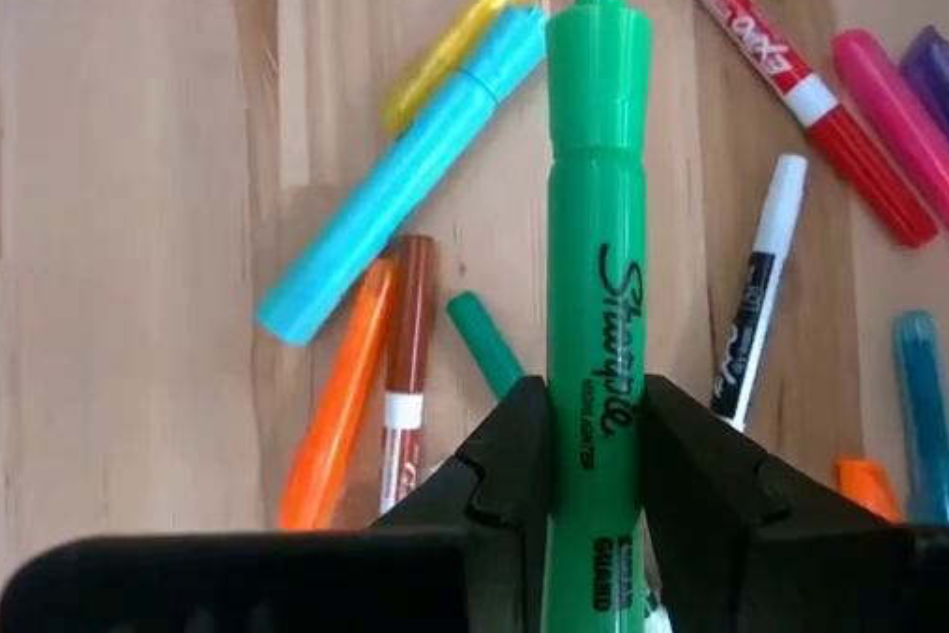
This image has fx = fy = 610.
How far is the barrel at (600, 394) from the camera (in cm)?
9.5
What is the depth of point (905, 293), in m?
0.178
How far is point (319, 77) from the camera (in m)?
0.190
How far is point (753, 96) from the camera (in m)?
0.182
